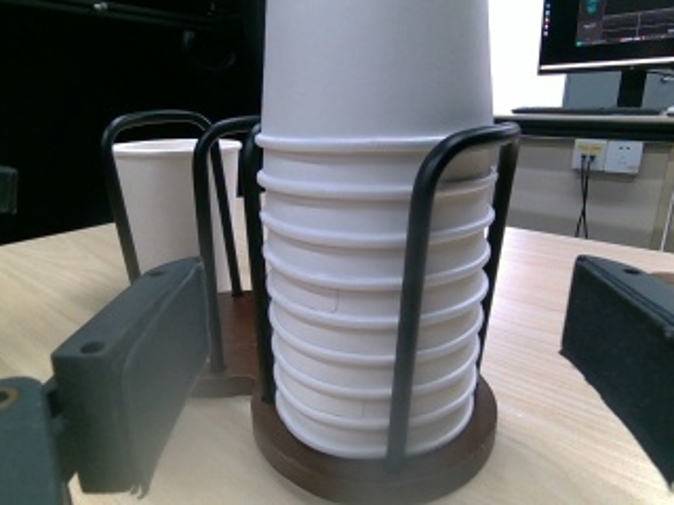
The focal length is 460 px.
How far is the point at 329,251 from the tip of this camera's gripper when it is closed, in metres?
0.035

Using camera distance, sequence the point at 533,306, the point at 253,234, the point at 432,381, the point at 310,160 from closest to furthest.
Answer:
the point at 310,160 → the point at 432,381 → the point at 253,234 → the point at 533,306

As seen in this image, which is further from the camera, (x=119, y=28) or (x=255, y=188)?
(x=119, y=28)

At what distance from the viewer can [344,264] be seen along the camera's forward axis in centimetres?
14.3

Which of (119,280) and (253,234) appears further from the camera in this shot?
(119,280)

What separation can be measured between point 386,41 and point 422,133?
27mm

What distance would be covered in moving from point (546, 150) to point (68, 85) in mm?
1346

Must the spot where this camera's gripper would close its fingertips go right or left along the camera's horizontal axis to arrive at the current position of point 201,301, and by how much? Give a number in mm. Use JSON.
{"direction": "left", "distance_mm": 41}

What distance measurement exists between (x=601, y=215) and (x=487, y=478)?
4.534 feet

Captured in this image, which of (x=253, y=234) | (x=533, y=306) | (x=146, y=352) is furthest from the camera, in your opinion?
(x=533, y=306)

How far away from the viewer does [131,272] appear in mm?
251

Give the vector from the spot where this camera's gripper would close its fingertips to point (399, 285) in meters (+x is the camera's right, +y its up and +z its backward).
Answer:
(0.008, -0.004, -0.029)

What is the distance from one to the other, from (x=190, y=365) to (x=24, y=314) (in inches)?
11.48

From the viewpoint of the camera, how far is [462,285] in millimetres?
154

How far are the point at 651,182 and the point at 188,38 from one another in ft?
4.615

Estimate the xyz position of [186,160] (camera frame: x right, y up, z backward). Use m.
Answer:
(-0.089, 0.055, -0.274)

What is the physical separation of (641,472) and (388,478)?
100 millimetres

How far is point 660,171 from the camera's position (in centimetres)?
121.4

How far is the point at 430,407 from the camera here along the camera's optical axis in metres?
0.162

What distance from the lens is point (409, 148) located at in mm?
128

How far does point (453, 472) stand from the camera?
0.162m

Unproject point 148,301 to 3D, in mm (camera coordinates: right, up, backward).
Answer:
(-33, -9, -81)

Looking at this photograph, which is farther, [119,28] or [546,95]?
[546,95]

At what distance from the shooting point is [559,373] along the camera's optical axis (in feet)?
0.775

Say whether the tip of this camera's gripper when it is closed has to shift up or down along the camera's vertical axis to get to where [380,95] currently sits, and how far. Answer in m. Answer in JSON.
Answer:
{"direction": "up", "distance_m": 0.050}

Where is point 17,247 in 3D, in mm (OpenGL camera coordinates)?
(-323, 5, -468)

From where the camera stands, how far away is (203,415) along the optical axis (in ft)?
0.691
